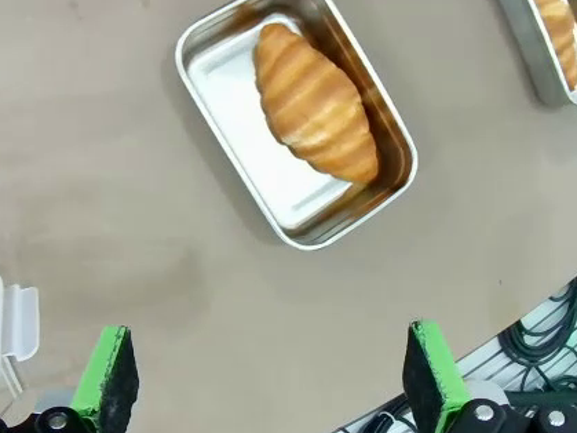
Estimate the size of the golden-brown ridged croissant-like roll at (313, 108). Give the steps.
Actual size ≈ 12.7 cm
Edges: (255, 58), (377, 163)
Size in the image = sqrt((377 - 255)^2 + (163 - 58)^2) = 161 px
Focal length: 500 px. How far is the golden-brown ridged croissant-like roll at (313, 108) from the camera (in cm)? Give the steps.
Depth = focal length * actual size / size in the image = 500 * 12.7 / 161 = 39.4 cm
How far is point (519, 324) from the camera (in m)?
0.616
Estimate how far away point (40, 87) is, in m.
0.365
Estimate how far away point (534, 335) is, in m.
0.624
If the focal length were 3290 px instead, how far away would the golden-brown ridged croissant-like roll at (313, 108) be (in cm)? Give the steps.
Depth = focal length * actual size / size in the image = 3290 * 12.7 / 161 = 259.5 cm
